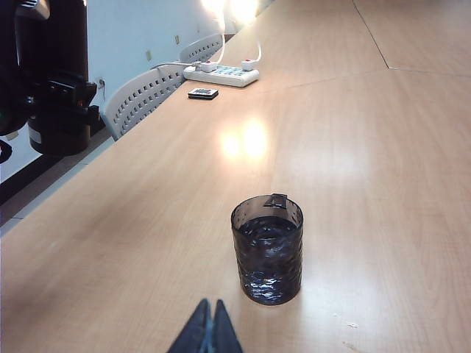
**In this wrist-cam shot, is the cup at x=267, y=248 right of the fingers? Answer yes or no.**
Yes.

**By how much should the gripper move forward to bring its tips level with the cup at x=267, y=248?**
About 18.4 centimeters.

